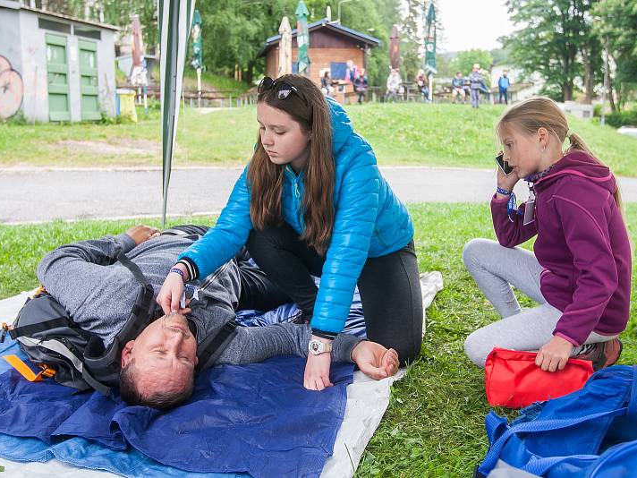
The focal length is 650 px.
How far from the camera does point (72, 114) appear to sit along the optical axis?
55.3 ft

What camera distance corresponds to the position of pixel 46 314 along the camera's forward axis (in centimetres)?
283

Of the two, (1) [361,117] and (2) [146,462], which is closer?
(2) [146,462]

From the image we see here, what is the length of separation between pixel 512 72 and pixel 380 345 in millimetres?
43300

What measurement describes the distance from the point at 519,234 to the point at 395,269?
0.61m

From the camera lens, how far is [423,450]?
2.42 meters

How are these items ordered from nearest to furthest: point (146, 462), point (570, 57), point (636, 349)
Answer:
point (146, 462) → point (636, 349) → point (570, 57)

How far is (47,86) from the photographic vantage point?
1611cm

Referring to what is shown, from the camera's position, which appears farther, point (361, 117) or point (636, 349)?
point (361, 117)

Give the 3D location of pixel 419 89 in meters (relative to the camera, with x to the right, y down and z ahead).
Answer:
(4.06, -6.06, 26.22)

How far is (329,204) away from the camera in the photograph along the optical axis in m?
2.80

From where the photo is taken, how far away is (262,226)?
10.2 ft

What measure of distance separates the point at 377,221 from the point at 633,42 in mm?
31660

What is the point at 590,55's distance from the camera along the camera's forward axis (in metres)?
36.5

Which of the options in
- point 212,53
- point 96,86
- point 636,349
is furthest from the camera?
point 212,53

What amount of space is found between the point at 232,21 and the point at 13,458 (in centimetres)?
2943

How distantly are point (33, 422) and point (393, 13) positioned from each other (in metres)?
55.8

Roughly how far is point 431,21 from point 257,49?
12.7 meters

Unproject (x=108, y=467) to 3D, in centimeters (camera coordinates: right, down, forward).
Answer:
(-73, 79, 224)

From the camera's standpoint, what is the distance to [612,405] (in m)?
1.93

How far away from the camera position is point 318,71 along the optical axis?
86.3 feet

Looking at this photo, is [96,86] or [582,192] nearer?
[582,192]

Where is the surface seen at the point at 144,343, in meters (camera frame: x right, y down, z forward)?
(-0.69, 0.41, 2.54)
